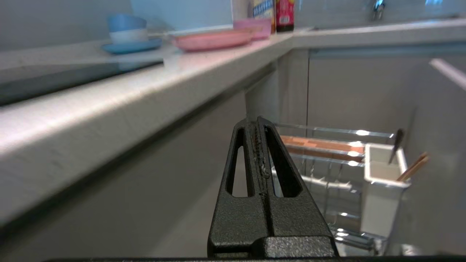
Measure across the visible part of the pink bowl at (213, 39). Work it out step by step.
Real size ~ 17.5 cm
Edge pixels: (174, 45), (252, 35)
Apparent size = sqrt((252 - 174)**2 + (45 - 35)**2) = 79 px
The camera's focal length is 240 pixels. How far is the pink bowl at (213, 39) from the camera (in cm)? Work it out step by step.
Depth = focal length * real size / apparent size = 240 * 17.5 / 79 = 53.2 cm
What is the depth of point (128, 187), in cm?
26.1
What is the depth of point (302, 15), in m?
1.22
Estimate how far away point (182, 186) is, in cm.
34.5
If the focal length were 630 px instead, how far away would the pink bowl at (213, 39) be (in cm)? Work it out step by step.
Depth = focal length * real size / apparent size = 630 * 17.5 / 79 = 139.6 cm
